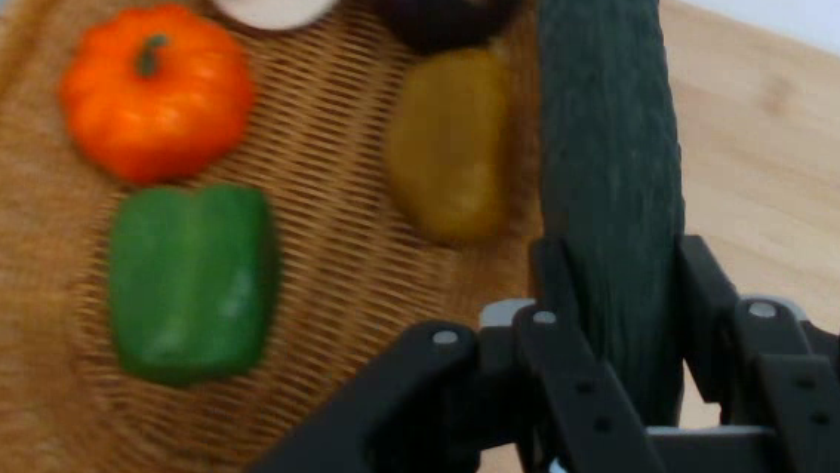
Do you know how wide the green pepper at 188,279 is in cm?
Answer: 7 centimeters
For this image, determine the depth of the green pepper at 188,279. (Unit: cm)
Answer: 35 centimeters
